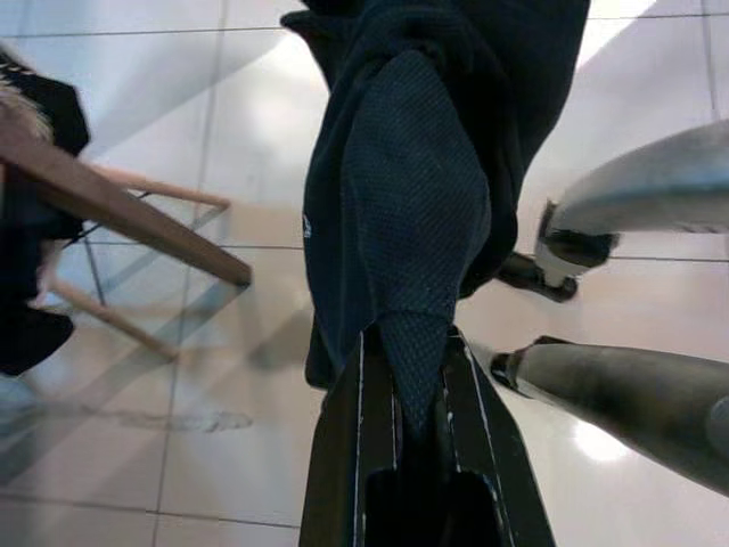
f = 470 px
the dark cloth @ [409, 194] depth: 94 mm.
Euclidean distance point [404, 424] to the dark cloth @ [409, 194]: 46 mm.
point [502, 417]-to-point [147, 432] depth gap: 864 mm.
point [158, 519] depth: 902 mm.
